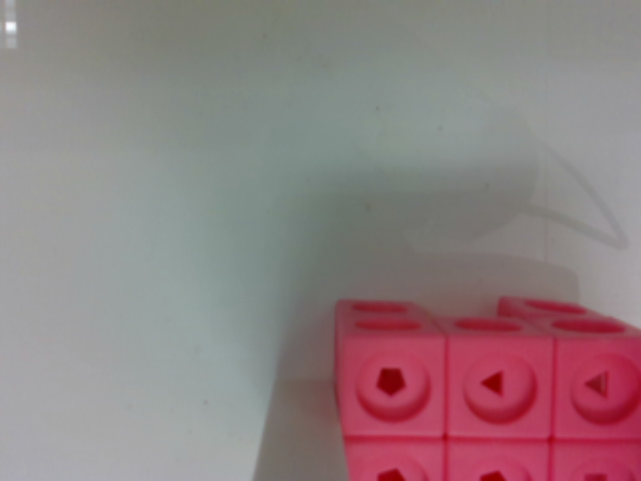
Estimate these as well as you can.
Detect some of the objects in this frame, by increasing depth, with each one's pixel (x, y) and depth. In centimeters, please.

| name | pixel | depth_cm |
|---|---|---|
| pink plastic cube | [367, 459] | 11.3 |
| pink plastic cube | [389, 355] | 11.3 |
| pink plastic cube | [481, 459] | 11.4 |
| pink plastic cube | [597, 361] | 11.5 |
| pink plastic cube | [499, 371] | 11.5 |
| pink plastic cube | [529, 309] | 13.5 |

